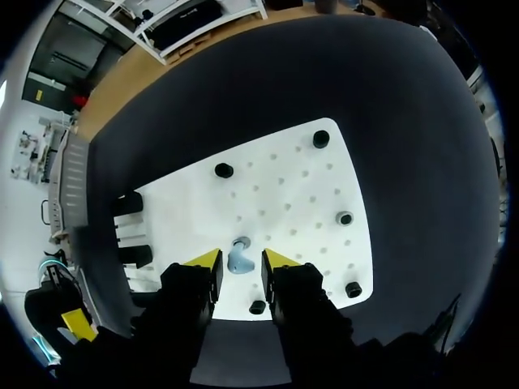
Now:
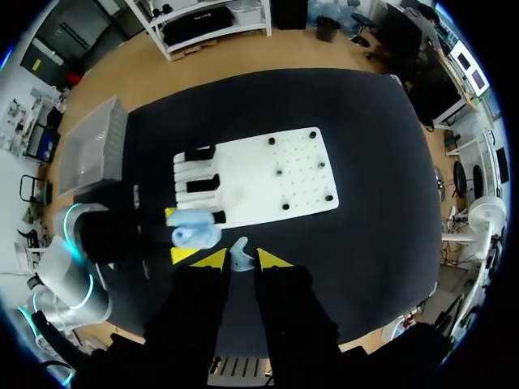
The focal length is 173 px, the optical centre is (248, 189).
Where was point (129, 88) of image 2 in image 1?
hidden
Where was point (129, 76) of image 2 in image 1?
[129, 88]
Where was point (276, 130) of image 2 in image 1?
[236, 140]
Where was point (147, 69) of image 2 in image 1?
[146, 77]
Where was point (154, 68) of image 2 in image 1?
[152, 75]
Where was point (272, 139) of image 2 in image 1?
[221, 168]
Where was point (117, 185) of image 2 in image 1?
[87, 230]
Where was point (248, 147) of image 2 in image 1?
[186, 186]
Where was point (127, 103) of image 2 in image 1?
hidden
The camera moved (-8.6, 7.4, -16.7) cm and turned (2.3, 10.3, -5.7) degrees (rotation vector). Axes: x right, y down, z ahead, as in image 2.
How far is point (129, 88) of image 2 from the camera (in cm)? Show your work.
Same point in image 1: hidden, so can't triangulate
Depth by eye ~ 139.4 cm
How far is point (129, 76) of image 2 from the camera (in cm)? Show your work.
Same point in image 1: (129, 88)
Lens distortion: too large to triangulate
Depth by eye ~ 144.6 cm
